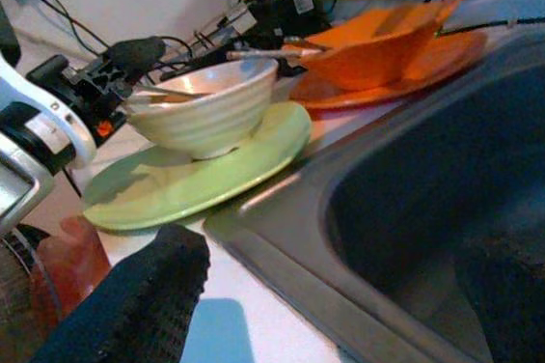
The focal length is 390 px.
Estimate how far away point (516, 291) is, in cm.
7.7
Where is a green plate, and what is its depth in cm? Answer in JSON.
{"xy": [155, 187], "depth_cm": 36.9}
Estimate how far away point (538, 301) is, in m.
0.07
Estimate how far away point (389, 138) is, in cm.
34.4
